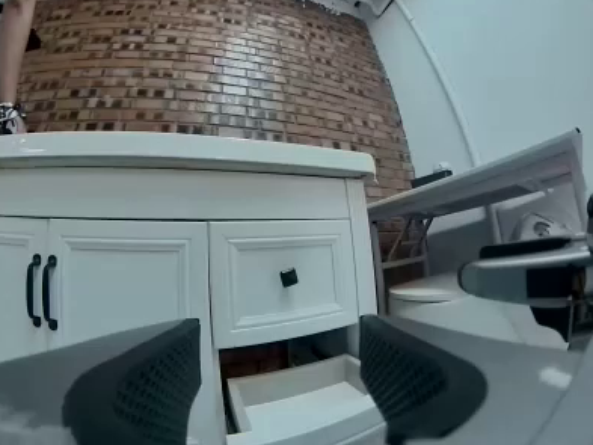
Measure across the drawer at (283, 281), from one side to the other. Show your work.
Physical size: about 20.9 cm
Edge pixels: (280, 222), (286, 338)
Apparent size = sqrt((286 - 280)^2 + (338 - 222)^2) = 116 px
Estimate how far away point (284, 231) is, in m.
0.413
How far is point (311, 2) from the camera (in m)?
1.340
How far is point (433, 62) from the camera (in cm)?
99.8
